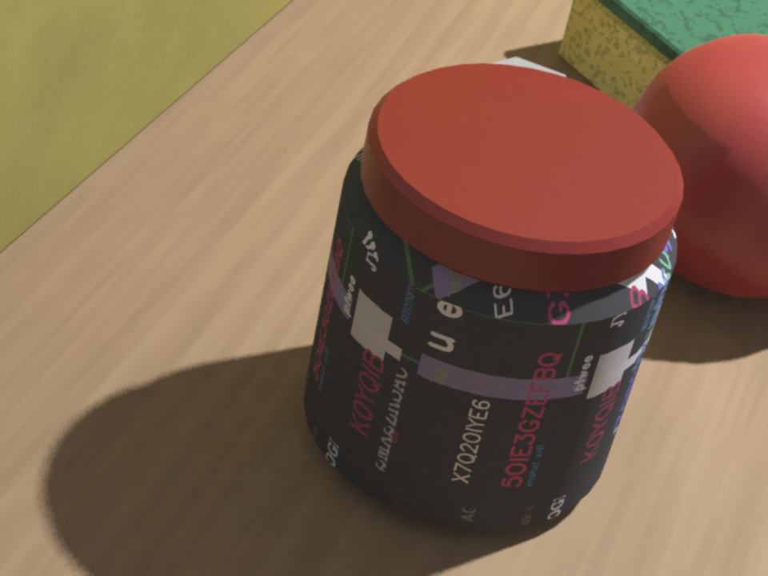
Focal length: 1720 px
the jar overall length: 0.12 metres.
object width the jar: 0.08 metres.
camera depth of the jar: 0.40 metres.
